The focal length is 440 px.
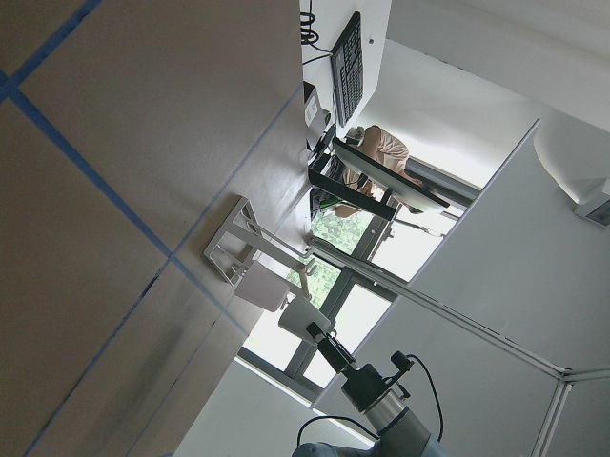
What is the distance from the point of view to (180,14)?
1.485ft

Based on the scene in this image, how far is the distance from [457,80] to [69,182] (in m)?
2.282

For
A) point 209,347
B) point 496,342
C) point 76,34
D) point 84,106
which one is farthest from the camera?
point 496,342

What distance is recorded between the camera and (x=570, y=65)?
208.9 centimetres

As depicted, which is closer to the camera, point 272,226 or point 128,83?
point 128,83

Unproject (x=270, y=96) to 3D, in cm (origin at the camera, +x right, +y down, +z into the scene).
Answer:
(-5.8, -22.1, 72.7)

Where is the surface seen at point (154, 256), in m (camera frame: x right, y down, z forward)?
(-0.219, 0.037, 0.646)

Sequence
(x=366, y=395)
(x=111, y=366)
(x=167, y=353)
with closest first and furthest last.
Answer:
(x=111, y=366) < (x=366, y=395) < (x=167, y=353)

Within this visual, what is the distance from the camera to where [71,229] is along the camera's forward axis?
463mm

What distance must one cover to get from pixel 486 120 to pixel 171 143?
2292 millimetres

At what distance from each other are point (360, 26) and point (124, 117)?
0.966 meters

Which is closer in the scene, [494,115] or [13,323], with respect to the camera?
[13,323]

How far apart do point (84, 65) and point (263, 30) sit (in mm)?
298

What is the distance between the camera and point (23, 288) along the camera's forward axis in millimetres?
442

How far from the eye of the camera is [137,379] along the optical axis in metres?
0.805

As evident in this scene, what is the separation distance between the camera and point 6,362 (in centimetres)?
46.9

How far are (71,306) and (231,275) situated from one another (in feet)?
1.552

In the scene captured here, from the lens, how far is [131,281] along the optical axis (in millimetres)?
620

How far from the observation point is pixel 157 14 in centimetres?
42.5

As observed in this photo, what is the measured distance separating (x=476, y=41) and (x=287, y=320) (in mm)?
1956

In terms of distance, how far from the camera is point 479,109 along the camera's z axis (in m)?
2.412

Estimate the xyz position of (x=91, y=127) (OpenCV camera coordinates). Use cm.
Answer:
(-20.3, -9.8, 41.9)

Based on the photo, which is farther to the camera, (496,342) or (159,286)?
(496,342)
